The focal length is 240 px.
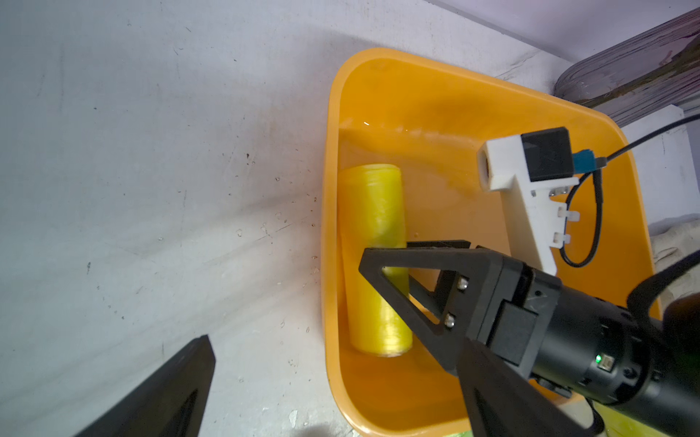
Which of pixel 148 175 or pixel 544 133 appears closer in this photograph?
pixel 544 133

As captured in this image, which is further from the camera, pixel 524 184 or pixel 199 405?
pixel 524 184

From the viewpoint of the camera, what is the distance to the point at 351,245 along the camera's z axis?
184 mm

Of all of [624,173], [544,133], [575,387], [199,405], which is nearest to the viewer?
[199,405]

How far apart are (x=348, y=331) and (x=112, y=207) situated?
0.639ft

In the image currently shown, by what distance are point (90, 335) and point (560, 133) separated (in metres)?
0.323

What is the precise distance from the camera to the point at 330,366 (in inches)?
5.57

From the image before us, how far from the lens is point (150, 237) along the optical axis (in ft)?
0.580

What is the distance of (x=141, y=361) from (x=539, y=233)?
10.62 inches

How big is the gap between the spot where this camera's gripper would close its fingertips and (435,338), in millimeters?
67

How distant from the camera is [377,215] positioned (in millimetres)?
178

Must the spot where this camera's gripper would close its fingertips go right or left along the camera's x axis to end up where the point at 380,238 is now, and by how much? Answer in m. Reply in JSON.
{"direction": "right", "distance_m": 0.024}

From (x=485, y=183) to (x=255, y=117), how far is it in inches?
7.49

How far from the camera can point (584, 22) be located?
0.367 m

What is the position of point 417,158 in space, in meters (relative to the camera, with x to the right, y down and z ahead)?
(0.074, -0.056, 0.258)

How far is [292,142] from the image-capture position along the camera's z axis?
0.221 metres

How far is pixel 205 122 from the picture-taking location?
0.200 meters

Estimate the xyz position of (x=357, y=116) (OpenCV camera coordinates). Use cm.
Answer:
(1.0, -8.7, 23.0)

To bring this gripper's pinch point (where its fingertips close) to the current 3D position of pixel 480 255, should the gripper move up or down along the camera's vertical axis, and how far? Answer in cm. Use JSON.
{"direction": "up", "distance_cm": 3.1}

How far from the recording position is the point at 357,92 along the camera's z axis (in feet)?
0.662

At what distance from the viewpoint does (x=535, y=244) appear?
0.486 ft

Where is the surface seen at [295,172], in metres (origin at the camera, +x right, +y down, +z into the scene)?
(-0.045, -0.035, 0.217)

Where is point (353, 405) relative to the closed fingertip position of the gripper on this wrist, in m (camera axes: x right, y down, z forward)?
(0.004, 0.054, 0.048)

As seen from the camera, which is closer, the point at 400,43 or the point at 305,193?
the point at 305,193

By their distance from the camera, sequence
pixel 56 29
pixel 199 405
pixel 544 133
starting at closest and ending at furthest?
pixel 199 405
pixel 544 133
pixel 56 29

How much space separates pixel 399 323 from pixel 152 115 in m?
0.238

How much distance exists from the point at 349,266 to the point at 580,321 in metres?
0.136
